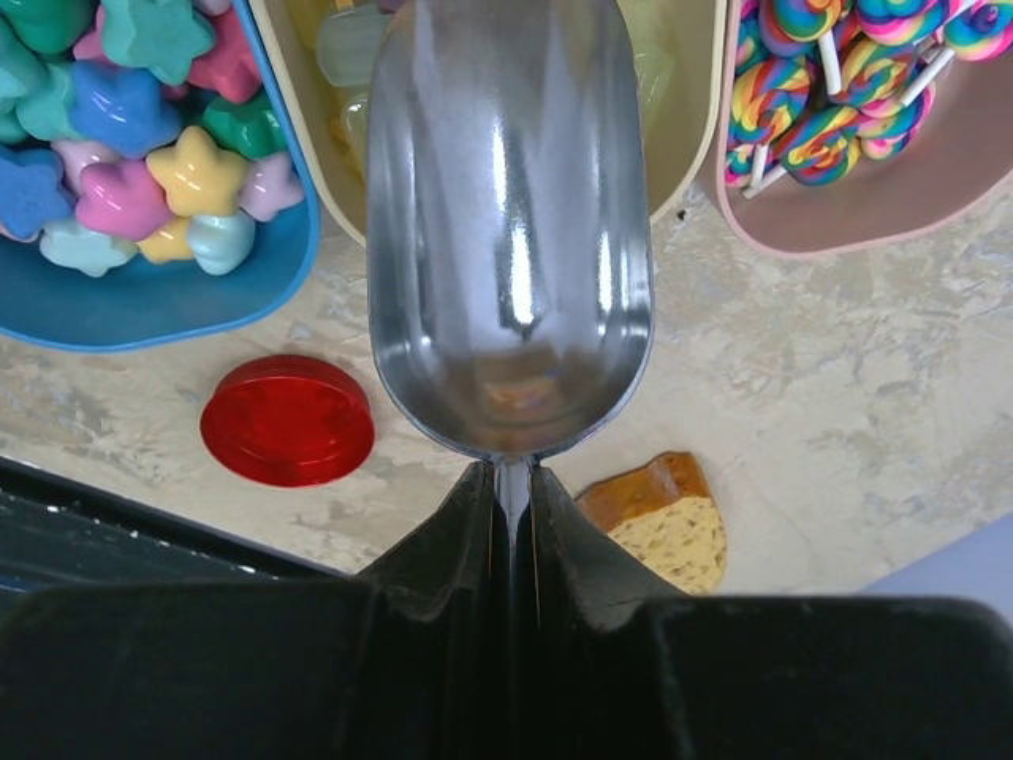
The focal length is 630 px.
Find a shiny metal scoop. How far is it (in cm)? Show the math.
Location: (508, 238)
Edges: (368, 231), (648, 231)
Size in pixels = 648 - 368 = 280 px
Physical size ≈ 5.8 cm
Depth = focal length × physical size / size in pixels = 630 × 5.8 / 280 = 13.1 cm
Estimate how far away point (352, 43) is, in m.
0.151
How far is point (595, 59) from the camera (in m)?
0.126
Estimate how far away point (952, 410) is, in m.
0.333
